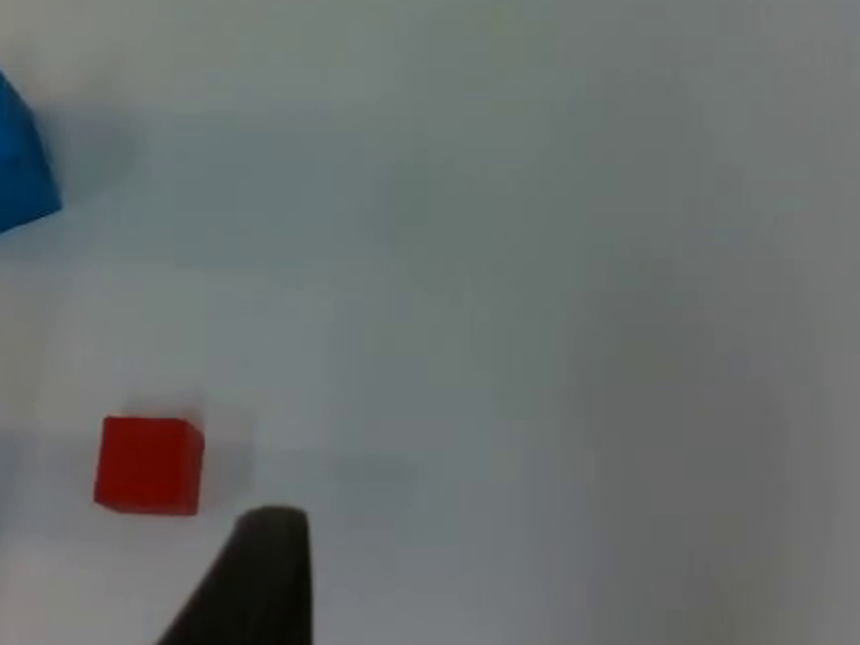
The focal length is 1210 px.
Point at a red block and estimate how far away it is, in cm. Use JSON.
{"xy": [150, 456], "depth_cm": 41.1}
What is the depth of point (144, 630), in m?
0.417
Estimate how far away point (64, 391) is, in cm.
45.2
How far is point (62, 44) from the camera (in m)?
0.511
